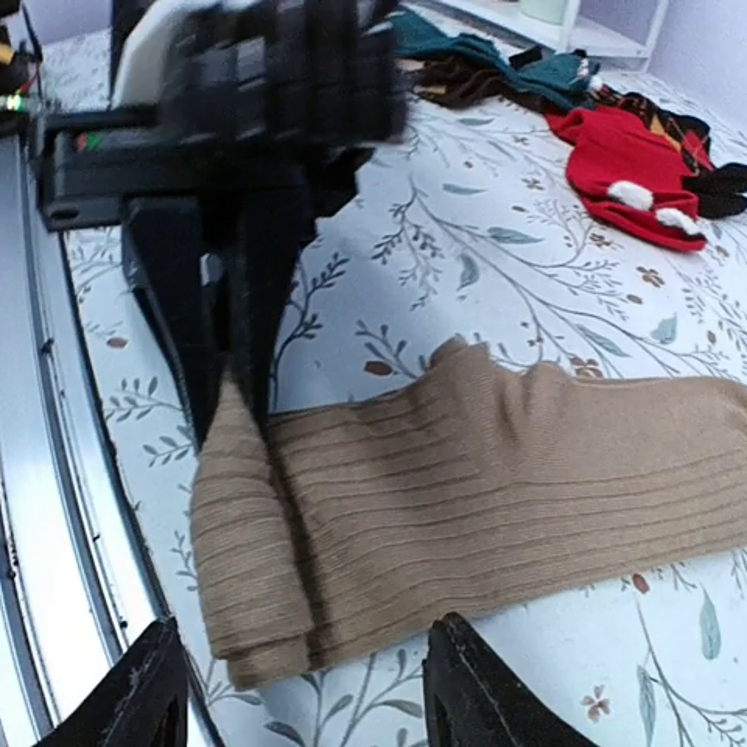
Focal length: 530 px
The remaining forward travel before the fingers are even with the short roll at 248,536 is 3 cm.
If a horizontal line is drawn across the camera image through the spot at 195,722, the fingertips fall above it.
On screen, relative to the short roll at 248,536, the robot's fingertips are lower.
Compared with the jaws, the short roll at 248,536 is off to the left.
